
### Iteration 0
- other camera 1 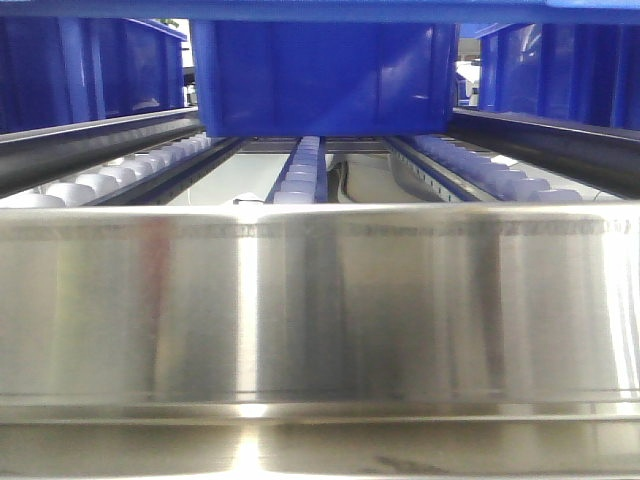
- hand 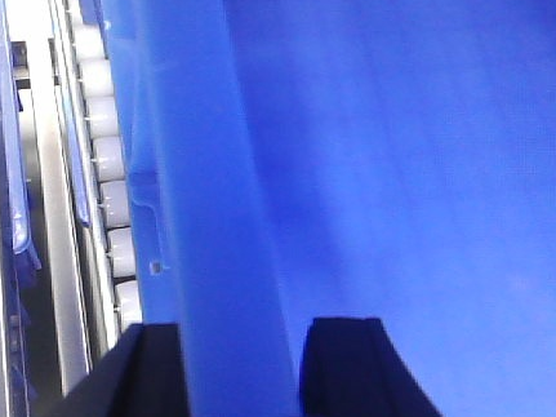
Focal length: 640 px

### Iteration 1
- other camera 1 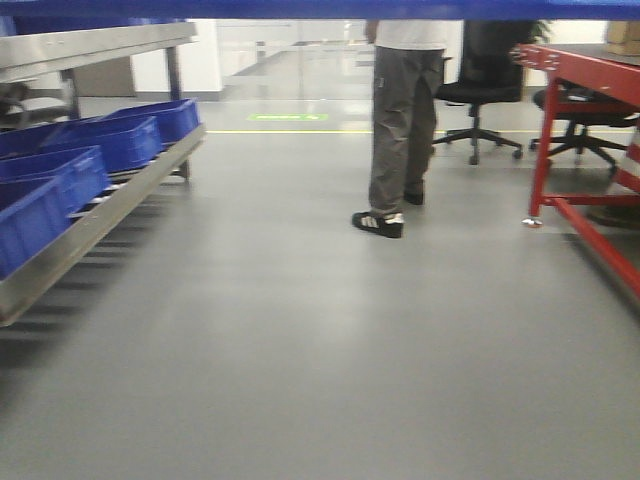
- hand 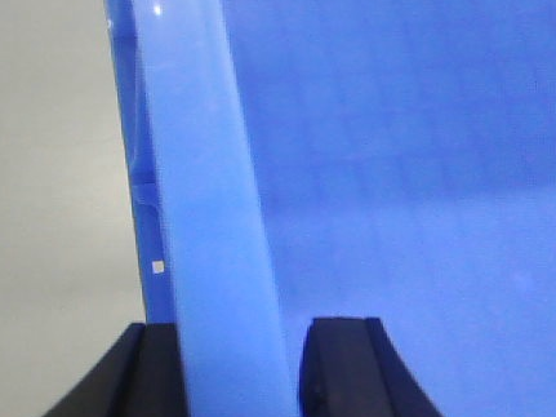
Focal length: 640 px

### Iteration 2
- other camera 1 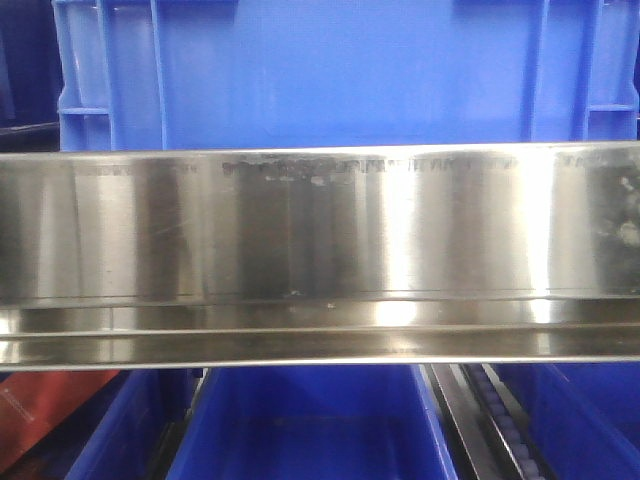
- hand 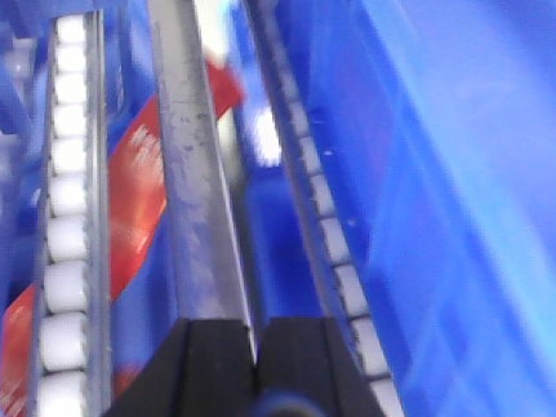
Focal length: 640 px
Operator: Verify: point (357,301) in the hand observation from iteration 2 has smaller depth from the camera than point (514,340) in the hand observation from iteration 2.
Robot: Nope
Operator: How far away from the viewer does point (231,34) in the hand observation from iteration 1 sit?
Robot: 30.5 centimetres
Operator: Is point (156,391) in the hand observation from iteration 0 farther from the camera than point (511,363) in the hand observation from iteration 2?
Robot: Nope
